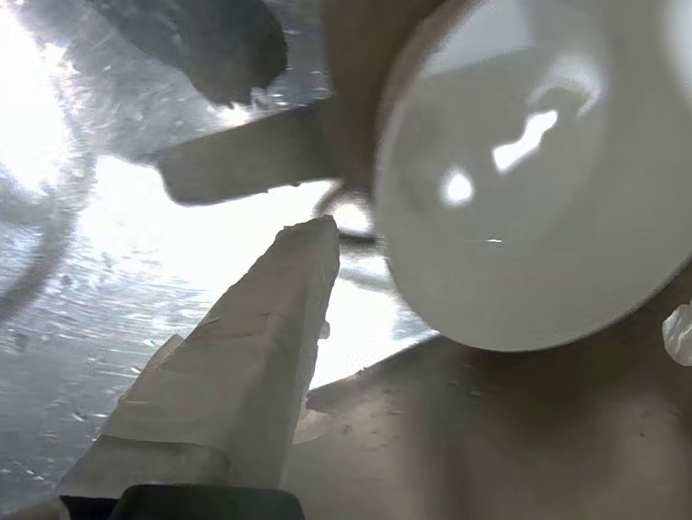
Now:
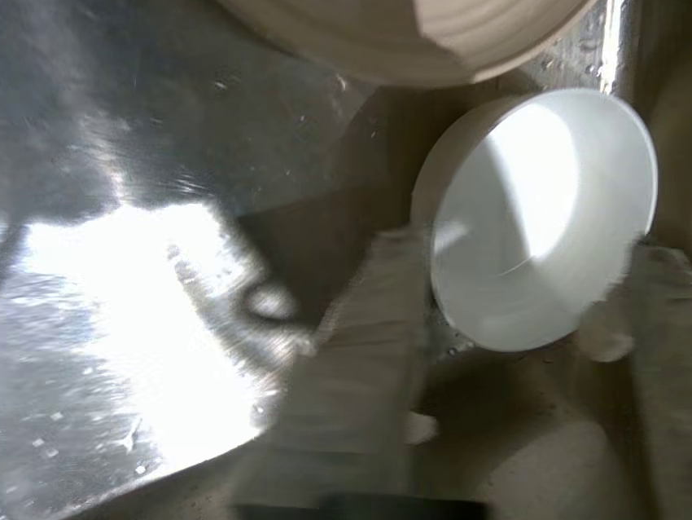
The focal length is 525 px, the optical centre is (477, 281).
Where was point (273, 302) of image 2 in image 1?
[362, 209]
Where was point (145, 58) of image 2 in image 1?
out of view
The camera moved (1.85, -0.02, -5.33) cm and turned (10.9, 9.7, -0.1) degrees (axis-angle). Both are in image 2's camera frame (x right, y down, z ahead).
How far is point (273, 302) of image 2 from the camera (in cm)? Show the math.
Match in image 1: (362, 209)
Lens distortion: small
With the camera's turn undone = (362, 209) rotated by (-10.9, -9.7, 0.1) degrees = (265, 308)
Shift in x = 265 − 273 = -8 px, too small to triangulate
Depth by eye ≈ 22.7 cm
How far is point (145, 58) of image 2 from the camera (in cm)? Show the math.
Match in image 1: out of view, so can't triangulate
Depth by eye ≈ 17.1 cm
